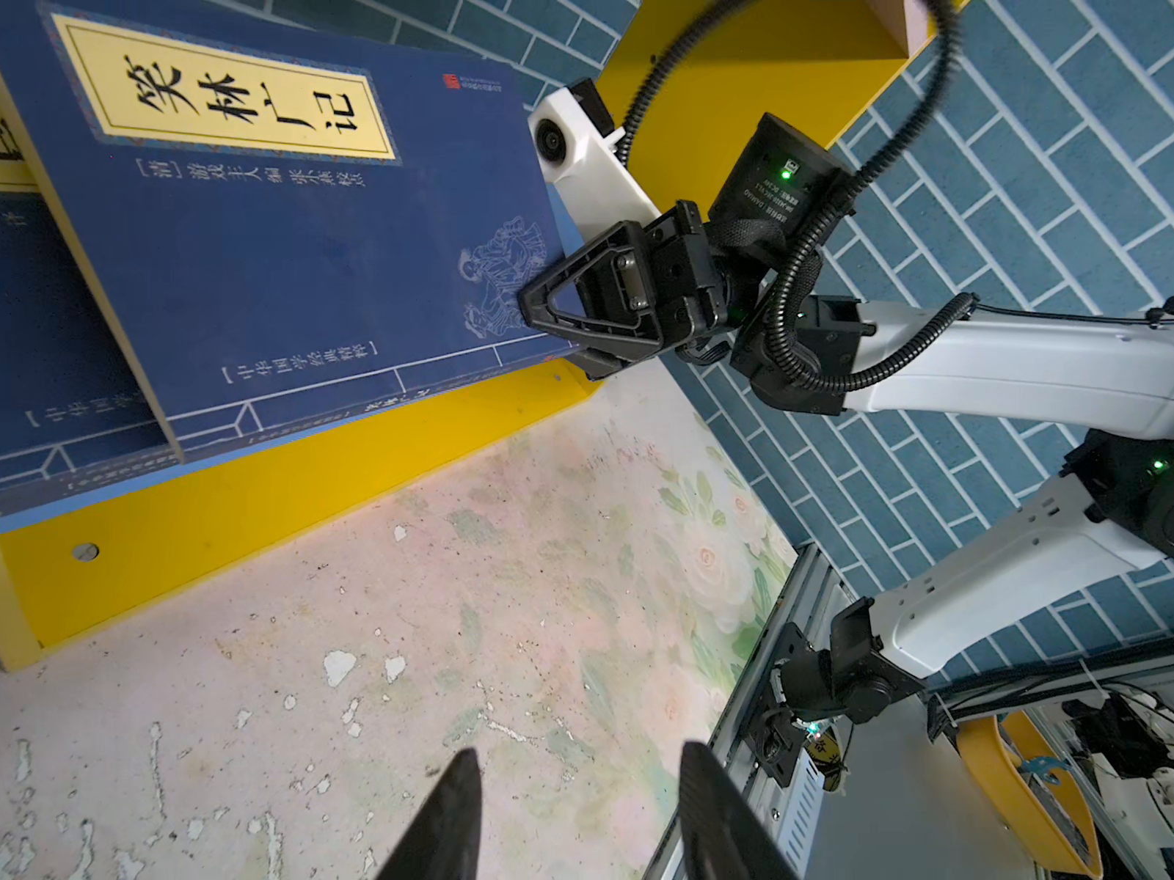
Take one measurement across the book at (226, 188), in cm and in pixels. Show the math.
Physical size ≈ 18.6 cm
Edges: (64, 233), (521, 107)
Size in the image = sqrt((521 - 64)^2 + (233 - 107)^2) = 474 px
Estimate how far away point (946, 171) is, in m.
0.582
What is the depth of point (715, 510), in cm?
67.8
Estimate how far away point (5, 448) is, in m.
0.133
